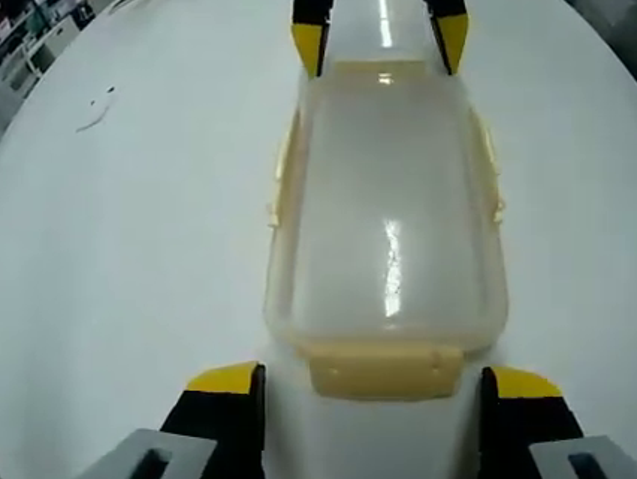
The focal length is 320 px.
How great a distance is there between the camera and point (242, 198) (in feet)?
0.601

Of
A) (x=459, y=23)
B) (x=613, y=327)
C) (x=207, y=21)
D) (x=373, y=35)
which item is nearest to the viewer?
(x=613, y=327)

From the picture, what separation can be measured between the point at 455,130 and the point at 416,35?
4.73 inches

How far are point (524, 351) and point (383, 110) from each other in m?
0.163

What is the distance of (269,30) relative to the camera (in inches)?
10.49

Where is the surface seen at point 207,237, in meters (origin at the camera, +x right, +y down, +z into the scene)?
(-0.066, -0.001, 0.178)

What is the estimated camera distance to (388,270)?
147 mm

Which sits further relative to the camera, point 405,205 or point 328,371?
point 405,205

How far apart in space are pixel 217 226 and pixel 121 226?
0.089 metres

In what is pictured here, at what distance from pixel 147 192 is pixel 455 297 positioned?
211 millimetres

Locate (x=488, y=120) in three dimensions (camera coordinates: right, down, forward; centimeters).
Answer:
(10.6, -7.6, 17.0)

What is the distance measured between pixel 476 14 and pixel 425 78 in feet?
0.450

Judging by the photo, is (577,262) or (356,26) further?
(356,26)

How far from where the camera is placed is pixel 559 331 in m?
0.115

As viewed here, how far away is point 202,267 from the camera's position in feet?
0.561

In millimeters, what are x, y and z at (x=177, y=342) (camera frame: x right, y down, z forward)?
(-80, 56, 157)

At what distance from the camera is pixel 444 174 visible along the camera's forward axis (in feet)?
0.528

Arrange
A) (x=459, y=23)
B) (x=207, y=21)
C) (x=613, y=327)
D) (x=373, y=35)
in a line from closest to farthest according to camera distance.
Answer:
(x=613, y=327), (x=459, y=23), (x=373, y=35), (x=207, y=21)

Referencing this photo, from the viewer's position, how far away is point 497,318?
12.6 centimetres

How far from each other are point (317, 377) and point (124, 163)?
0.229 metres

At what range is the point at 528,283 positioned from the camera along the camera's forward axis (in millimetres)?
128

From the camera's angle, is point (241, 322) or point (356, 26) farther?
point (356, 26)

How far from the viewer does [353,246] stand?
156mm
